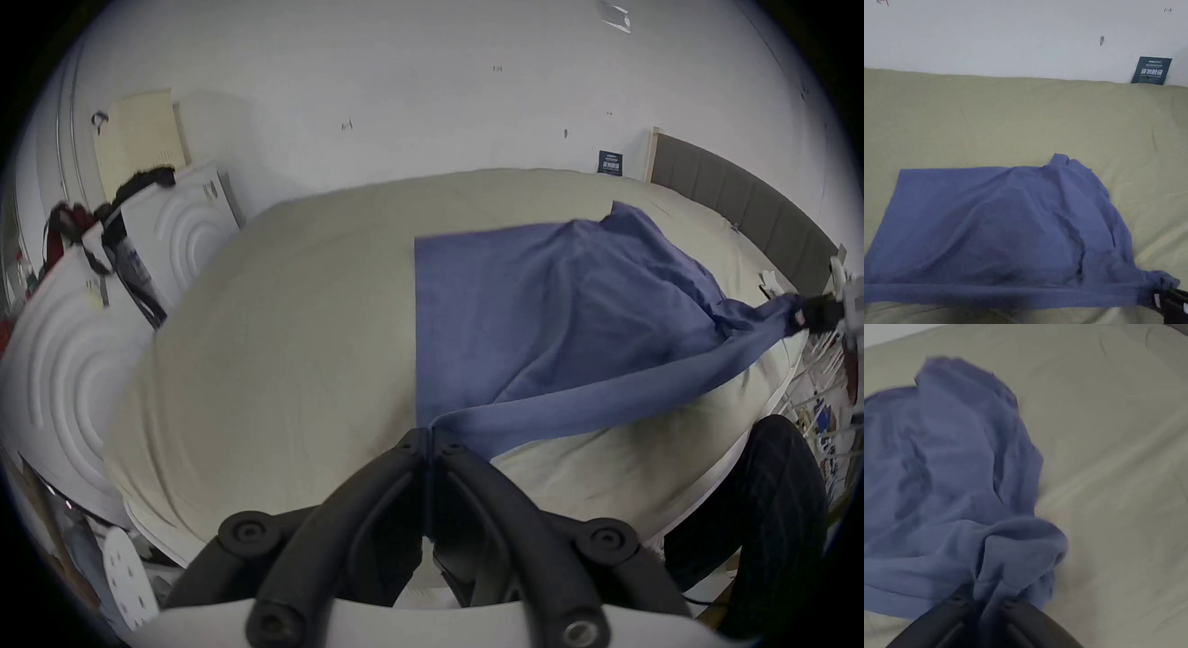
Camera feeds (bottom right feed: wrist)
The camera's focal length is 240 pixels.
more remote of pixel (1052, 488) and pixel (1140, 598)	pixel (1052, 488)
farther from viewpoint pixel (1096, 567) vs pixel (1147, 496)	pixel (1147, 496)
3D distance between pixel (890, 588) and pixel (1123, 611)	209mm
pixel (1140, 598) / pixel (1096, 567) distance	57mm
